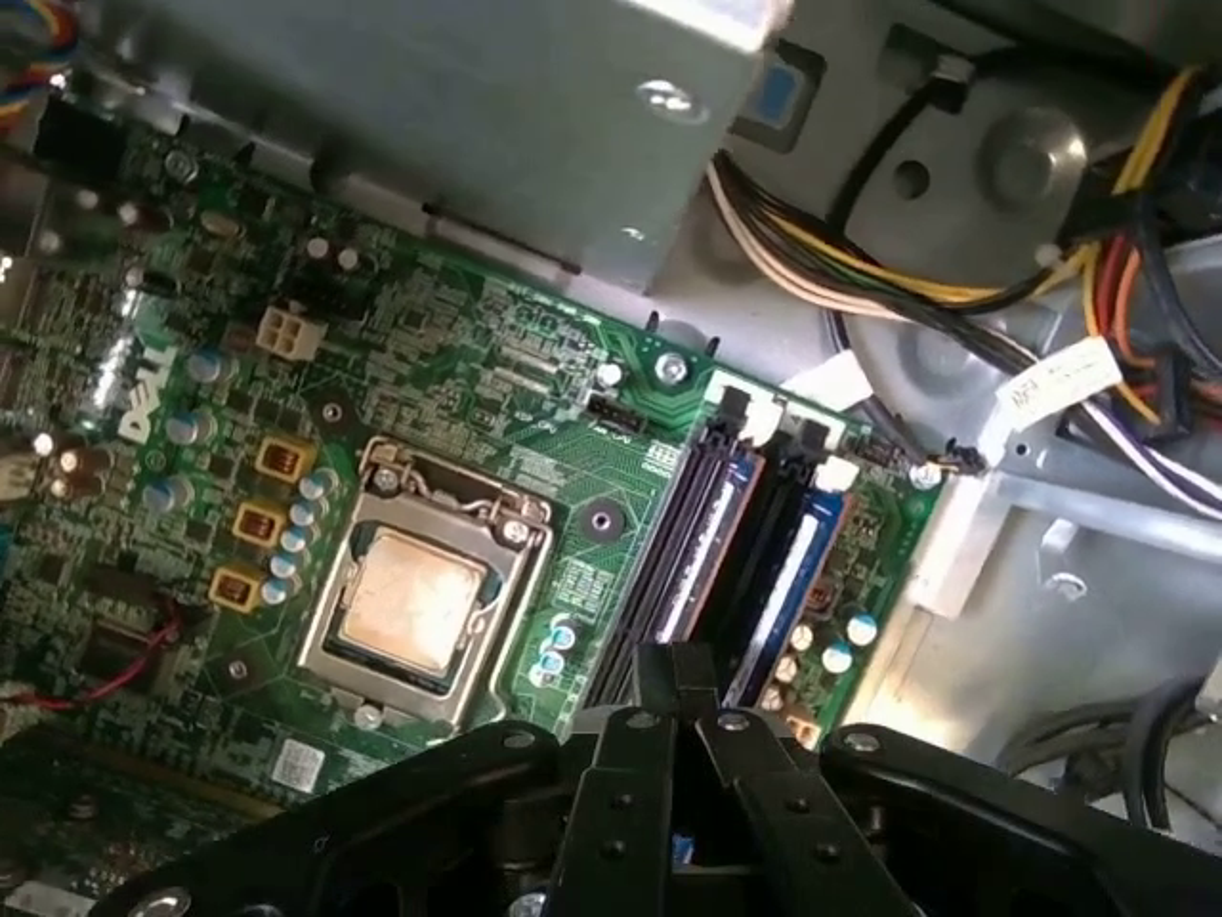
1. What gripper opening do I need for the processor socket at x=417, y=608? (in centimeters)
5.1cm
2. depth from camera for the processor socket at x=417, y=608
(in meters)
0.197m
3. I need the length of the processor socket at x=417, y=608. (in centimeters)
7.1cm
